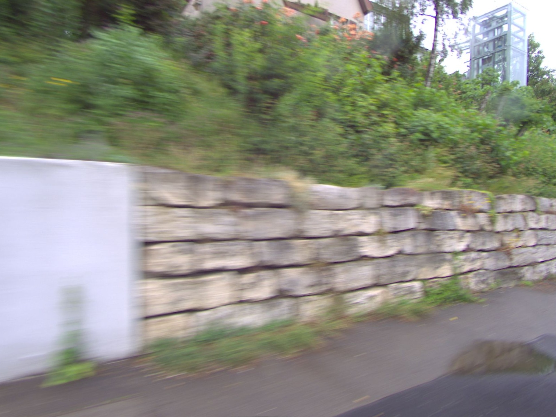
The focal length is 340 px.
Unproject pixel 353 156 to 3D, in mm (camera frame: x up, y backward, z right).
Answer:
(890, -6114, 1331)

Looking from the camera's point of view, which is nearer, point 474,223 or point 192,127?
point 192,127

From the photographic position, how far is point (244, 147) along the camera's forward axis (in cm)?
474

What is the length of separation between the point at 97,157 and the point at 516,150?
397 inches

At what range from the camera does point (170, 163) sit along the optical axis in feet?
12.0

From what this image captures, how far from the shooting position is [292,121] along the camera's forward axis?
5.20 meters

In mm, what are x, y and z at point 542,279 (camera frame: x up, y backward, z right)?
(-1322, -6811, 5078)

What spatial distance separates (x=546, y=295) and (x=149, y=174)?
245 inches

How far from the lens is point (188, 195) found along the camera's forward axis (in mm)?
3319

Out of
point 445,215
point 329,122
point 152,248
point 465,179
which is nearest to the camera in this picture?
point 152,248

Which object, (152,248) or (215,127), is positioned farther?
(215,127)

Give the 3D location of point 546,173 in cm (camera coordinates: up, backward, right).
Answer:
(93, -979, 740)

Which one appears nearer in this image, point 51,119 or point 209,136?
point 51,119

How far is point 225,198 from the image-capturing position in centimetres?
369

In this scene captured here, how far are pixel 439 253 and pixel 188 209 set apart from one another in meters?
4.13

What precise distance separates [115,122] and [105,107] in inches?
12.9

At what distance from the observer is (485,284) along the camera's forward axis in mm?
6120

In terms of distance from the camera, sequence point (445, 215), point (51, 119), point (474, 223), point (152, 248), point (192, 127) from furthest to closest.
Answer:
point (474, 223)
point (445, 215)
point (192, 127)
point (51, 119)
point (152, 248)

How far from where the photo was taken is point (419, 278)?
17.2 feet

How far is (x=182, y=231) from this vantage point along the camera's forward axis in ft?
10.7

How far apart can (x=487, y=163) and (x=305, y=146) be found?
14.6 feet

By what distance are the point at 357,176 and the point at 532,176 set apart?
5.32 metres

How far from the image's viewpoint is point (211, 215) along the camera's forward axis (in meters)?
3.47
